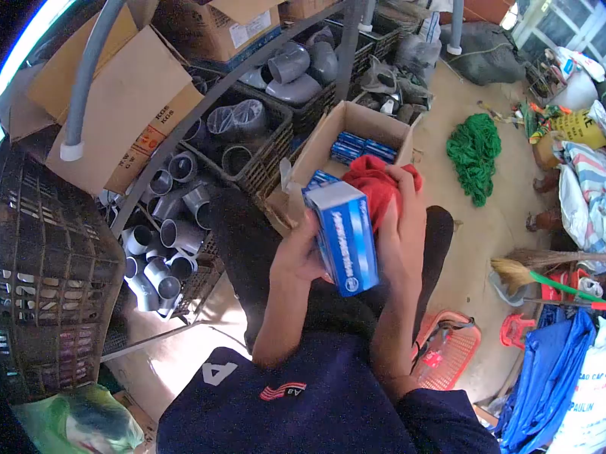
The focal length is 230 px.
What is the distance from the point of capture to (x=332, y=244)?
0.198 m

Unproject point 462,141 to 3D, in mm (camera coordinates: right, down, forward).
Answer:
(907, -509, 1057)

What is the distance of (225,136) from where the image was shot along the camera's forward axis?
0.831m

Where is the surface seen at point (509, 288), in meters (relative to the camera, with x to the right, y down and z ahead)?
(1.198, 0.361, 0.929)

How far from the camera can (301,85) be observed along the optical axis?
80.4 cm

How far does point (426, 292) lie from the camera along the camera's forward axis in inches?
19.37

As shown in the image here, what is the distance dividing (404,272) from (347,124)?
632 millimetres

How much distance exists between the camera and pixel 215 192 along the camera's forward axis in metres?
0.779

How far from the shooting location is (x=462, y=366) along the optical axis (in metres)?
0.744

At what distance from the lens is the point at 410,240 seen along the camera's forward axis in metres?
0.239

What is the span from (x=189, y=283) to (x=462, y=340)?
1.276 m

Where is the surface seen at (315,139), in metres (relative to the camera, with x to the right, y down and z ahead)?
(0.034, -0.250, 0.636)

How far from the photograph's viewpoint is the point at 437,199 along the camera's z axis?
1115 mm

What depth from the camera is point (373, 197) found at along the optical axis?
0.206m
